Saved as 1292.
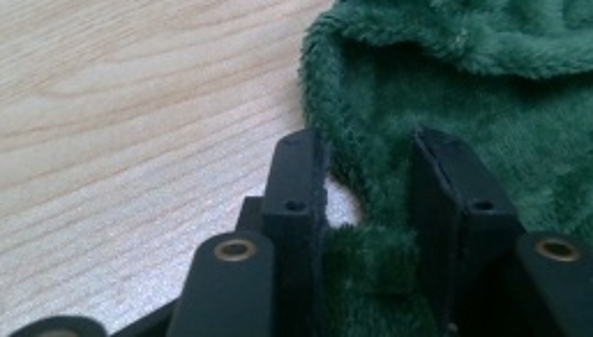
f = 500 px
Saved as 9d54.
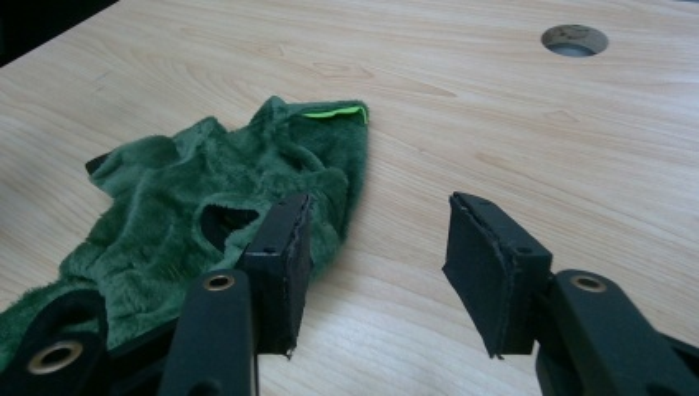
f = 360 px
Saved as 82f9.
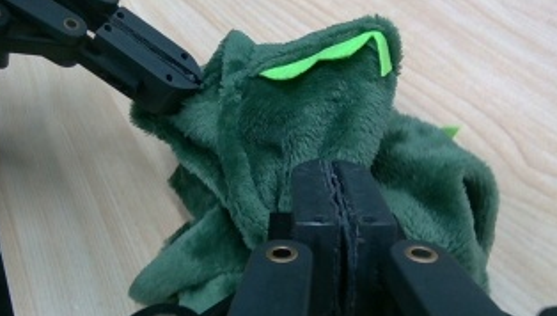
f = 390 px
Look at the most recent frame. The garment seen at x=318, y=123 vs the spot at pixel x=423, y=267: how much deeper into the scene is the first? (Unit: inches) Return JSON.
{"value_in": 2.3}
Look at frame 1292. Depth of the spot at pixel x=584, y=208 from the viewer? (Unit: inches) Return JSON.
{"value_in": 3.7}
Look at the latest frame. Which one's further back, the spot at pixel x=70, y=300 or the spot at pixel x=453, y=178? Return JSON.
{"value": "spot at pixel x=70, y=300"}
